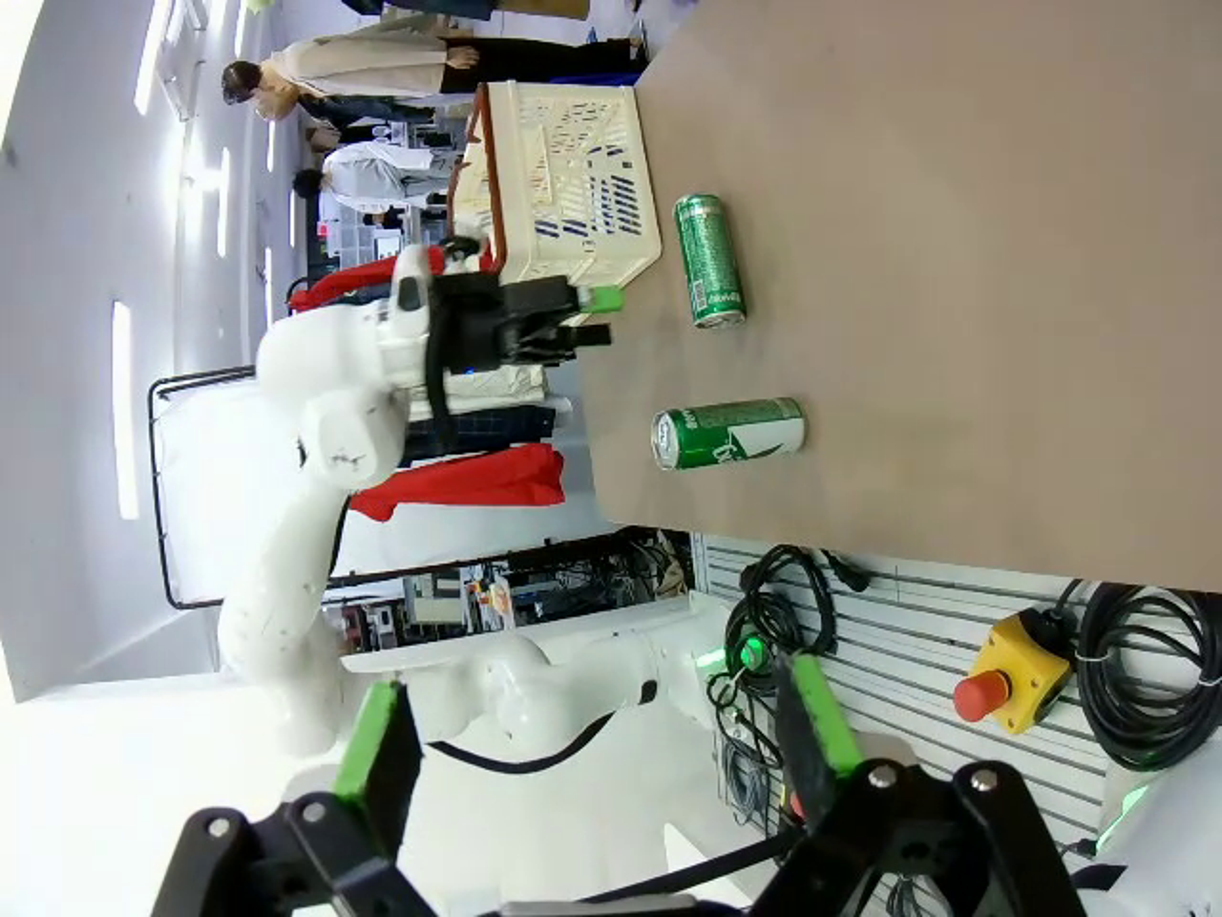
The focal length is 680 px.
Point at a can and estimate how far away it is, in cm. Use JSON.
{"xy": [739, 430], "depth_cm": 57.1}
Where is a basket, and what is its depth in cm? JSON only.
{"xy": [554, 172], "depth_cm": 77.6}
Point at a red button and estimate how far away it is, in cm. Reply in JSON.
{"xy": [982, 692], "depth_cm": 47.5}
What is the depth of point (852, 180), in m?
0.482
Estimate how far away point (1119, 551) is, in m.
0.310
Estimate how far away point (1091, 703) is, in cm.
42.1
